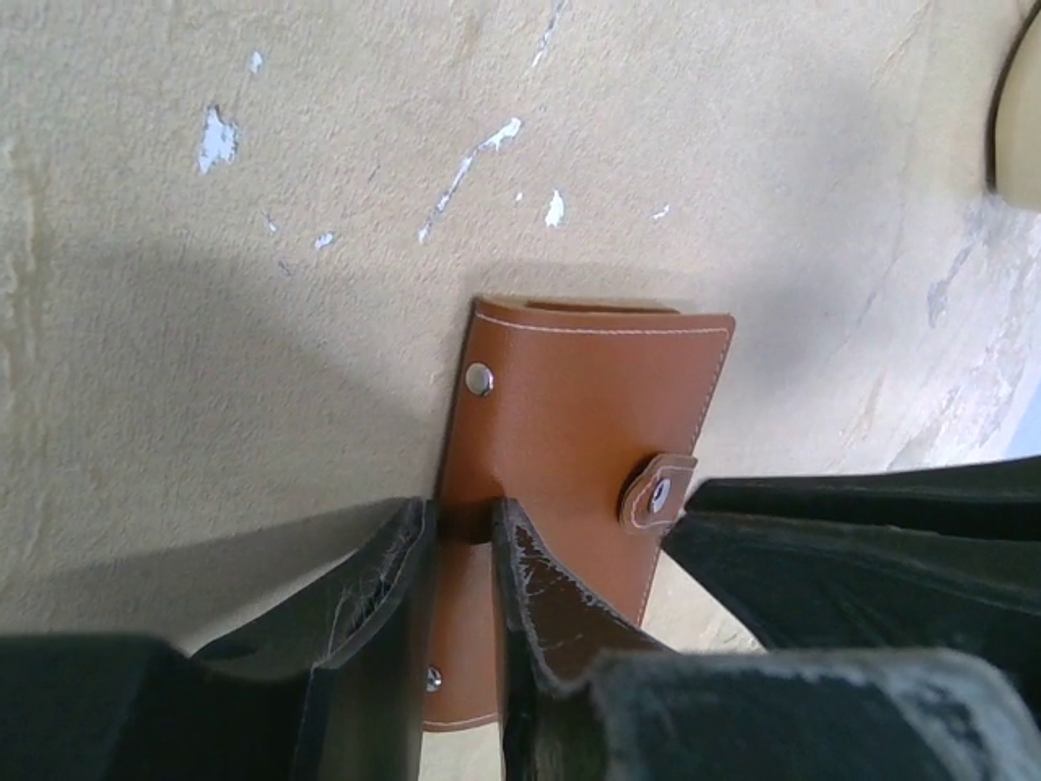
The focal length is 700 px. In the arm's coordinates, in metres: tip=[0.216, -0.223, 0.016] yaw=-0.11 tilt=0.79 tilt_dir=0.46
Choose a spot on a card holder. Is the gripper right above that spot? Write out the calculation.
Card holder: pixel (588, 378)
Where the gripper would land: (458, 512)
Error right in the image ~ 0.031 m
Error up in the image ~ 0.025 m
Image right, in the arm's axes = (cos(yaw), sin(yaw)) = (cos(-0.11), sin(-0.11)) = (0.994, -0.110)
Image up, in the arm's axes = (-sin(yaw), cos(yaw)) = (0.110, 0.994)
Move = error right * image right + error up * image up = 0.031 * (0.994, -0.110) + 0.025 * (0.110, 0.994) = (0.034, 0.021) m
New position = tip + move = (0.216, -0.223) + (0.034, 0.021) = (0.250, -0.202) m
Distance to move = sqrt(0.034**2 + 0.021**2) = 0.040 m
Lined up (within 0.02 m)? 0.040 >= 0.02, so no
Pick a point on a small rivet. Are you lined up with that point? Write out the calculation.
Small rivet: pixel (477, 373)
Where the gripper would land: (458, 512)
Error right in the image ~ 0.008 m
Error up in the image ~ 0.030 m
Image right, in the arm's axes = (cos(yaw), sin(yaw)) = (cos(-0.11), sin(-0.11)) = (0.994, -0.110)
Image up, in the arm's axes = (-sin(yaw), cos(yaw)) = (0.110, 0.994)
Move = error right * image right + error up * image up = 0.008 * (0.994, -0.110) + 0.030 * (0.110, 0.994) = (0.011, 0.029) m
New position = tip + move = (0.216, -0.223) + (0.011, 0.029) = (0.227, -0.194) m
Distance to move = sqrt(0.011**2 + 0.029**2) = 0.031 m
Lined up (within 0.02 m)? 0.031 >= 0.02, so no
